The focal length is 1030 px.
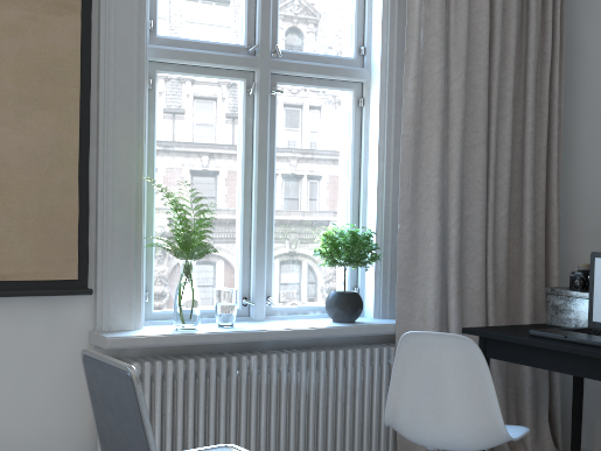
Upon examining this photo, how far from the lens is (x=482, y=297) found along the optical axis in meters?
4.29

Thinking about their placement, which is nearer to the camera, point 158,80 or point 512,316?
point 158,80

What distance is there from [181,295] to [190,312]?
0.24ft

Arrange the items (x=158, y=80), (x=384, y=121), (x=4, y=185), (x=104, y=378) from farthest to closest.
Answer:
(x=384, y=121)
(x=158, y=80)
(x=4, y=185)
(x=104, y=378)

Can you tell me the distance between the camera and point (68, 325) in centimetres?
369

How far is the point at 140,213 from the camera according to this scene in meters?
3.80

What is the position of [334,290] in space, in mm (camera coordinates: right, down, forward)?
(139, 269, 4239)

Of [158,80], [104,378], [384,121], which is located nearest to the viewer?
[104,378]

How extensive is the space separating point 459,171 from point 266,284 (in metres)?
0.91

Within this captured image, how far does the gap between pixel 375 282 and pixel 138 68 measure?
1343 millimetres

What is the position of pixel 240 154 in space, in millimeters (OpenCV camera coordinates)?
(-237, -283, 4144)

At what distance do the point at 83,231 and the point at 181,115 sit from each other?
25.3 inches

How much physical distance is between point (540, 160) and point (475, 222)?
45cm

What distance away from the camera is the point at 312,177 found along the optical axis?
14.2 ft

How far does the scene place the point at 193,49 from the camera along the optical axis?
3989 millimetres

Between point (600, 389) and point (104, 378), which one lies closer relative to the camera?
point (104, 378)

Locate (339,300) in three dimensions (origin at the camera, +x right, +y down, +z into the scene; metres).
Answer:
(0.15, 0.30, 4.14)

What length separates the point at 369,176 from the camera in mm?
4399

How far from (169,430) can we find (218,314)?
0.47 metres

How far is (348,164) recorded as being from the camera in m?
4.42

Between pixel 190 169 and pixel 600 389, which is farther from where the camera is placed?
pixel 600 389

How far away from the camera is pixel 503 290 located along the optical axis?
14.3 feet

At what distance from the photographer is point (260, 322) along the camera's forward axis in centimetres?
413
